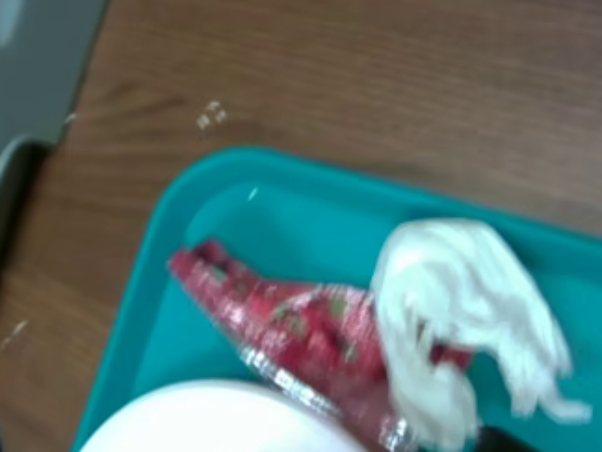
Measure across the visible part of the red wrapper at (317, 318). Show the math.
Real span ≈ 5.0 cm
Opposite edges: (274, 381), (341, 285)
Span in pixels = √((341 − 274)² + (381 − 285)²) = 117 px
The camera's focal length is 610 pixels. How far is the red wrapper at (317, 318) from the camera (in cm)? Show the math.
Depth = focal length × real span / span in pixels = 610 × 5.0 / 117 = 26.1 cm
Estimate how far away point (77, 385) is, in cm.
32.4
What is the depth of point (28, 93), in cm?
32.5
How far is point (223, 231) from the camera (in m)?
0.30
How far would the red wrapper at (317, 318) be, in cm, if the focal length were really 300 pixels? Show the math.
Depth = focal length × real span / span in pixels = 300 × 5.0 / 117 = 12.8 cm
